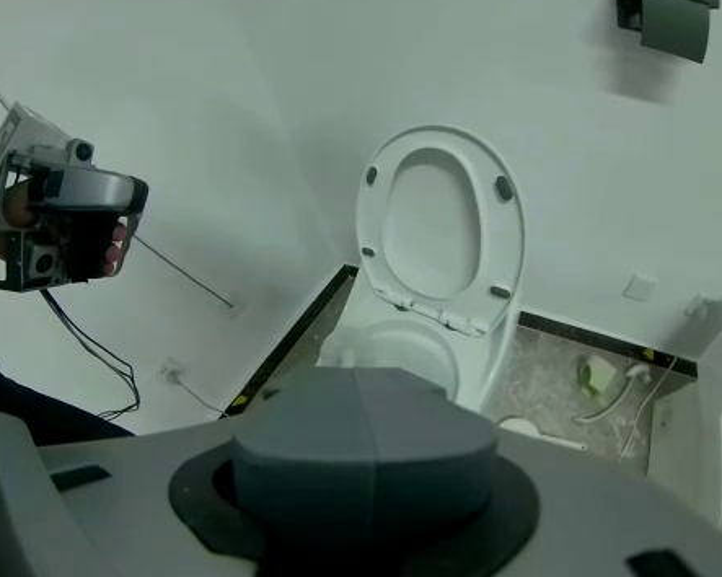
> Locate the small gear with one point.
not in this picture
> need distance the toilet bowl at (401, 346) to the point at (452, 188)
446mm
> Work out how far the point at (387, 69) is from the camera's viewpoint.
545mm
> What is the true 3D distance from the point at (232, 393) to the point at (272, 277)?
529mm
